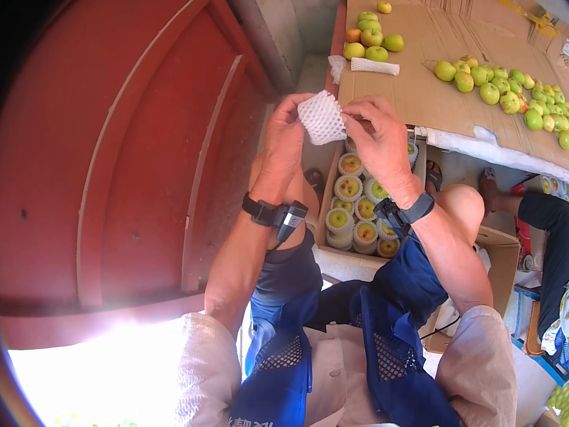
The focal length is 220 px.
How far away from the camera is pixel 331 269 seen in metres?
0.80

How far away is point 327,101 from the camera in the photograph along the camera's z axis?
265mm

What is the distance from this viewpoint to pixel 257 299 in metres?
0.44

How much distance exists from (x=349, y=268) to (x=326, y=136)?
0.61 metres

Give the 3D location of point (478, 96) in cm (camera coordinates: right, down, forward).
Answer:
(51.7, -34.0, 35.4)

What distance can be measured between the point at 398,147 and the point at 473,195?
188mm

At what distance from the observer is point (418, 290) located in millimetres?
331

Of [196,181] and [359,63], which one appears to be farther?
[196,181]

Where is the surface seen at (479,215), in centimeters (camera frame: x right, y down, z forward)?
(33.7, 0.0, 26.9)

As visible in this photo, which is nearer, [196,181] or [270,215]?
[270,215]

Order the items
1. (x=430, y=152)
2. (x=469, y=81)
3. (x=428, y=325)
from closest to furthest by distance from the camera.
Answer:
1. (x=469, y=81)
2. (x=428, y=325)
3. (x=430, y=152)

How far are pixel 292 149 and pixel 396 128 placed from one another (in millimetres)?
148

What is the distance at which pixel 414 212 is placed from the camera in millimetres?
265

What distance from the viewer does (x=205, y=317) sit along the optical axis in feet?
0.89

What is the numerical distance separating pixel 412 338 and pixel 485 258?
23.50 inches

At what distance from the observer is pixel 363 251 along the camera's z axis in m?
0.69

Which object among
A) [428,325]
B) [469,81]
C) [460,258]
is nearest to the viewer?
[460,258]

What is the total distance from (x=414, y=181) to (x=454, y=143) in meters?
0.24

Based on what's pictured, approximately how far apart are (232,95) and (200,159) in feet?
0.82

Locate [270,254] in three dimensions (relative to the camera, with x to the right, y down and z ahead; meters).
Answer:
(-0.026, 0.074, 0.393)

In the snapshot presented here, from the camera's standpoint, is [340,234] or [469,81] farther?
[340,234]

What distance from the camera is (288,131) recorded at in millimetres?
300

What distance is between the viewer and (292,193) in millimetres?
384
